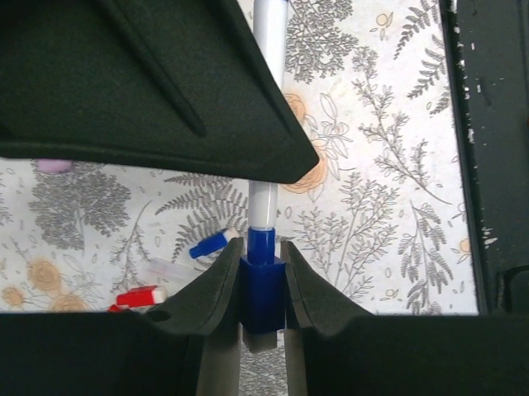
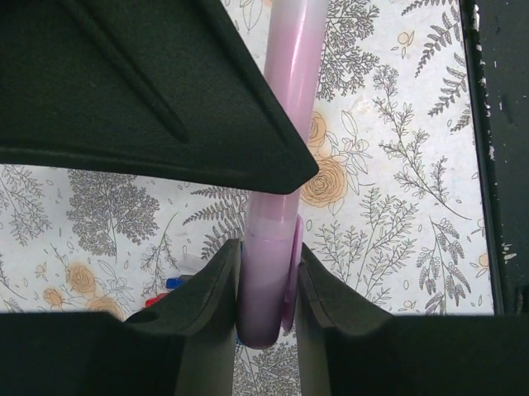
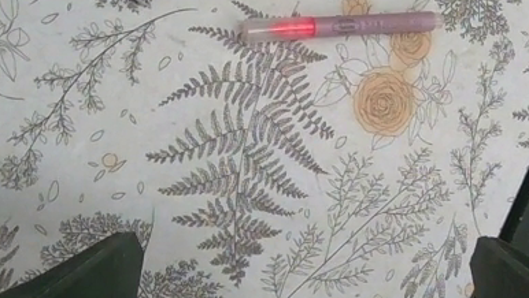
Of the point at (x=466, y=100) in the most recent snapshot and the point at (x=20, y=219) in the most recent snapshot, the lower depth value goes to the point at (x=20, y=219) in the most recent snapshot.
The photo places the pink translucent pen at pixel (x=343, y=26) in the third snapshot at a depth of 0.329 m.
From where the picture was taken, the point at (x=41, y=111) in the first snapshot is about 0.077 m away.
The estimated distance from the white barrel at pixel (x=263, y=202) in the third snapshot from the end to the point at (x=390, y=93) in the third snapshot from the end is 0.183 m.
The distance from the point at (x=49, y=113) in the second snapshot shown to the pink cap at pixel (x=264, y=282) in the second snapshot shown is 0.070 m.
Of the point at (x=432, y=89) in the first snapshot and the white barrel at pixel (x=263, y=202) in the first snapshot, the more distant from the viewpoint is the point at (x=432, y=89) in the first snapshot.
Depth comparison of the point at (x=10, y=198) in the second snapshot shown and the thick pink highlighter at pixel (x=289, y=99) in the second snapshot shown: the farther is the point at (x=10, y=198) in the second snapshot shown.
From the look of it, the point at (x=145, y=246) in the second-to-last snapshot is 0.313 m from the camera.
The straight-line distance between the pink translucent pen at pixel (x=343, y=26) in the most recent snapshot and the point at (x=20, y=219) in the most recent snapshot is 0.198 m.
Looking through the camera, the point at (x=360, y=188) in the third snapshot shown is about 0.350 m away.
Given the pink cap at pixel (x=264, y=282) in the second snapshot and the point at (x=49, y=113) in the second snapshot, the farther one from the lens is the pink cap at pixel (x=264, y=282) in the second snapshot.
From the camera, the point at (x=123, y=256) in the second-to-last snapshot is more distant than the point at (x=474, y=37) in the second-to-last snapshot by 0.083 m.
